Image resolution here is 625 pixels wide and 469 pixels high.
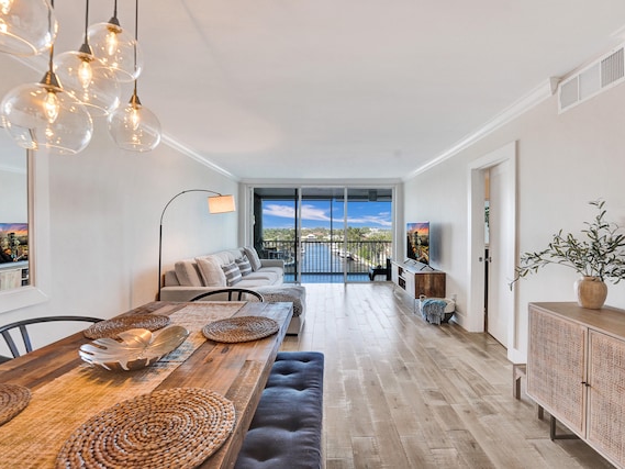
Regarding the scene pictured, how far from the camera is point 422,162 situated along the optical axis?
5313mm

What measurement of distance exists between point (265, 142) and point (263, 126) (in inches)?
25.5

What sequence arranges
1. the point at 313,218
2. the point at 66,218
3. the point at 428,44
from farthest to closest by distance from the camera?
the point at 313,218 → the point at 66,218 → the point at 428,44

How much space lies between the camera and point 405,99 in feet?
8.95

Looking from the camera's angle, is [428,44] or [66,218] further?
[66,218]

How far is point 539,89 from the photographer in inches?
96.2

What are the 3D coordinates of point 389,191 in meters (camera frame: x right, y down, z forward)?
(1.84, -1.02, 7.49)

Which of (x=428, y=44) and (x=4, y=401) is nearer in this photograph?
(x=4, y=401)

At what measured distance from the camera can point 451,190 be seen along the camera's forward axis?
4454mm

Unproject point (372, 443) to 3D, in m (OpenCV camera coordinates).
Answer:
(0.37, 1.25, 1.89)

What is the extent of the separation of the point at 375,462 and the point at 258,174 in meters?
5.73

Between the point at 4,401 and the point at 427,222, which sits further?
the point at 427,222

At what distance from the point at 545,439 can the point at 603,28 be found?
7.94ft

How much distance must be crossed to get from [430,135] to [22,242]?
390 cm

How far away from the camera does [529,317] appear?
6.50ft

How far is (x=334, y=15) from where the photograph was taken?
169 cm

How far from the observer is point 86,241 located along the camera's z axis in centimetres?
274

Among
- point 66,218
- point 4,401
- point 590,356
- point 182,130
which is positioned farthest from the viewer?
point 182,130

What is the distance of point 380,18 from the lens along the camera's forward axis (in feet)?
5.53

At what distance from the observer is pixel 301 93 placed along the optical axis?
2.66 meters

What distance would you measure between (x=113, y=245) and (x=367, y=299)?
4000 mm

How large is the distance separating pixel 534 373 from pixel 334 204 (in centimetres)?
585

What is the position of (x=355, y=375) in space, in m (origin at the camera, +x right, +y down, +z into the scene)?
(0.38, 1.22, 2.76)
